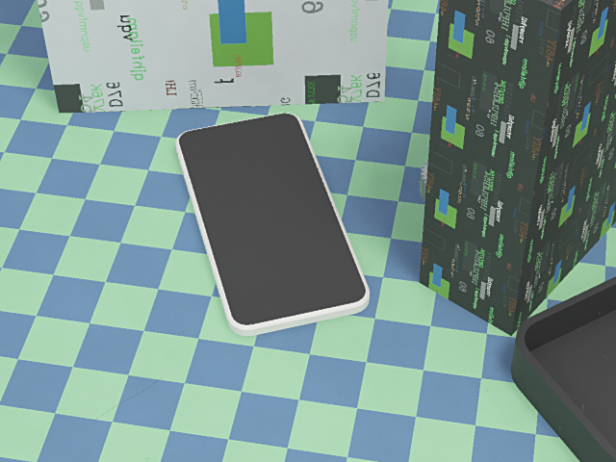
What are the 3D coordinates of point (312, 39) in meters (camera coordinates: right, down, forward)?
(0.003, -0.113, 0.805)

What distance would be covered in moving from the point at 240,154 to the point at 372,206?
0.279ft

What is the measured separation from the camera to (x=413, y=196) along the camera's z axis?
786 millimetres

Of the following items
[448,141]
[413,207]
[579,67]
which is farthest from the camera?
[413,207]

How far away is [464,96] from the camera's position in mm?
629

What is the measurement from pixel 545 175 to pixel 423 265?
11.1 cm

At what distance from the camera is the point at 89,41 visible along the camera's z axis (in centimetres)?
79.9

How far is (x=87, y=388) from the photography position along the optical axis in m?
0.69

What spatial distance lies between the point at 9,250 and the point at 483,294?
26.4cm

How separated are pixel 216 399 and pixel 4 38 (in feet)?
1.08

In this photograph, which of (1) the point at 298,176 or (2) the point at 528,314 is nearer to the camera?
(2) the point at 528,314

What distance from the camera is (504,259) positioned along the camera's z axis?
2.229 feet

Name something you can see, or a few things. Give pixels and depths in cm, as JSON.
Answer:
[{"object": "phone", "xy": [269, 225], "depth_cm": 76.0}]

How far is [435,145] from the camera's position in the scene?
66.3 cm

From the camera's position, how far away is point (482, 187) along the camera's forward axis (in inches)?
25.91

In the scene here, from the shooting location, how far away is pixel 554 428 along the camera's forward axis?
67.1 cm

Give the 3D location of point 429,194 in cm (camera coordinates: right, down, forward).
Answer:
(6.1, -1.8, 68.9)

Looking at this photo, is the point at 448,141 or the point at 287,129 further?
the point at 287,129
